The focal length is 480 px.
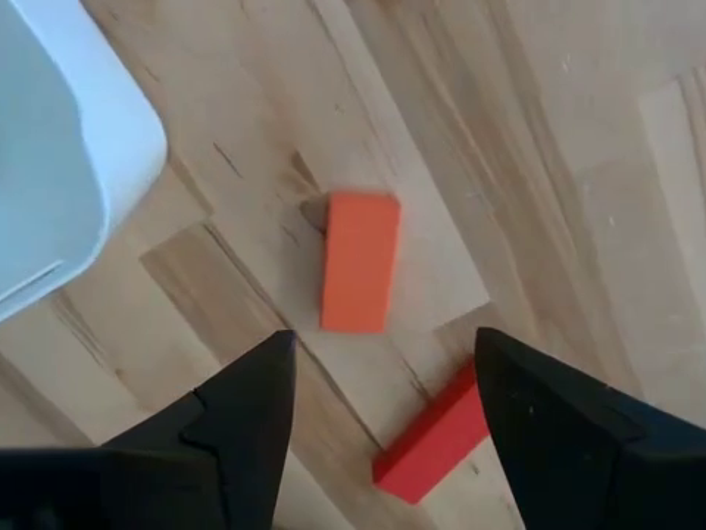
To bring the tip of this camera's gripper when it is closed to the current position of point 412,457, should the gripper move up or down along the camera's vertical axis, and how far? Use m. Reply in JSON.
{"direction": "down", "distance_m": 0.081}

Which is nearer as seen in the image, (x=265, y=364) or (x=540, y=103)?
(x=265, y=364)

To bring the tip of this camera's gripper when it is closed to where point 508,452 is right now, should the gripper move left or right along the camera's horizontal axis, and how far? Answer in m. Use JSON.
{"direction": "right", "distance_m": 0.020}

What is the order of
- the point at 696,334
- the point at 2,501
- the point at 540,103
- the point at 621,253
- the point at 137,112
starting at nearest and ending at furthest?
the point at 2,501 → the point at 137,112 → the point at 540,103 → the point at 621,253 → the point at 696,334

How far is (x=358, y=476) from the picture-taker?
0.273 m

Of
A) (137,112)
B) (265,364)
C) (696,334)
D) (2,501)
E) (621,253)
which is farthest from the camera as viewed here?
(696,334)

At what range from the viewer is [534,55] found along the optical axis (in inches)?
7.55

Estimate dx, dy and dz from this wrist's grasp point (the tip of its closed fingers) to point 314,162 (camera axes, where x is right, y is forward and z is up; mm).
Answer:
(-25, 93, 62)

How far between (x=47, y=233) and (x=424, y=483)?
22.1cm

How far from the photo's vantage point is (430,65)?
19.1cm

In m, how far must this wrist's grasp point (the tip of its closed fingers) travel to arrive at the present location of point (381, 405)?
0.156

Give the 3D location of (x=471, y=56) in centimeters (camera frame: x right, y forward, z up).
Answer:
(4.7, 19.0, 8.3)

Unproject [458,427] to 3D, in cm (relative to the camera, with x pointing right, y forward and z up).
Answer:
(5.3, 24.3, -8.3)

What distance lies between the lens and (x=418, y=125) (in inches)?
7.85

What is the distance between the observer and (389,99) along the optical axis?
0.194m

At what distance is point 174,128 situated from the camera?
0.192m

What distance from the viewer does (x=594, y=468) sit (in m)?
0.064

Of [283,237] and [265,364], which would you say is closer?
[265,364]

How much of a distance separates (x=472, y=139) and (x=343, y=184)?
0.058 meters

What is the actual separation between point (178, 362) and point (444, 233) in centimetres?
14.4

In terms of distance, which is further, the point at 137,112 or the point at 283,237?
the point at 283,237

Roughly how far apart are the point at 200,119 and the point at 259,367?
0.140m

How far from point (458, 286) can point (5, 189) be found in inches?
7.97

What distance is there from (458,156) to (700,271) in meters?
0.138

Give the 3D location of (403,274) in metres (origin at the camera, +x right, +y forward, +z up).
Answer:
(0.024, 0.225, -0.004)

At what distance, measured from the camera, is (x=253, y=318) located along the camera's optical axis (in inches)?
8.99

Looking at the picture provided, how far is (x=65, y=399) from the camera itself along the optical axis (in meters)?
0.240
